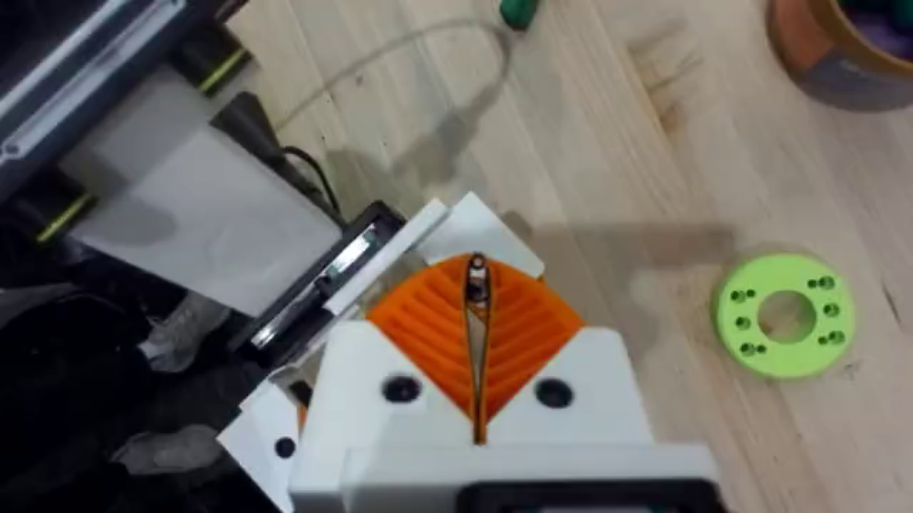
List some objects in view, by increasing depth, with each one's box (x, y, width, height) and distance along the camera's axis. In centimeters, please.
- brown round container: [769, 0, 144, 111], 31.4 cm
- lime green plastic ring: [715, 254, 140, 125], 37.5 cm

